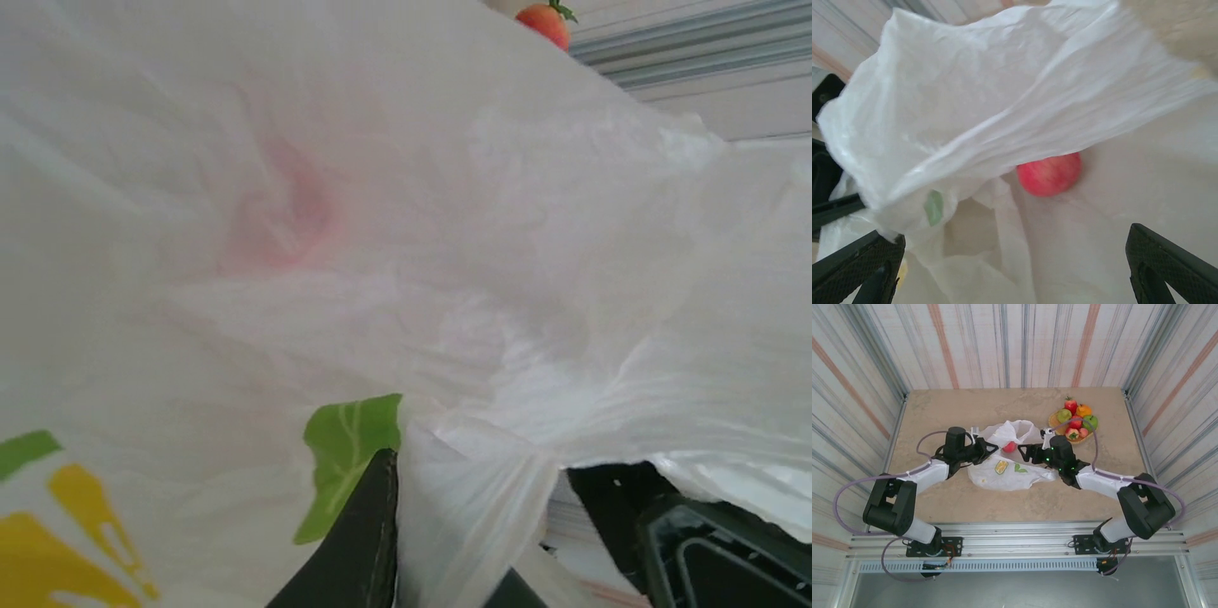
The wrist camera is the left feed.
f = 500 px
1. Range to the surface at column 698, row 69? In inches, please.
26 inches
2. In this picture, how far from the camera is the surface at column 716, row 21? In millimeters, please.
638 millimeters
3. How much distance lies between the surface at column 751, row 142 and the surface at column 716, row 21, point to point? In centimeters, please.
16 centimeters
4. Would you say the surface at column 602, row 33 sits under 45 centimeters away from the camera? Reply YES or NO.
NO
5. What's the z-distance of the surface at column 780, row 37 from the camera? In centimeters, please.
62 centimeters
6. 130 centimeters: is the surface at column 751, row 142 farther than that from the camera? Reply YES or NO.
NO
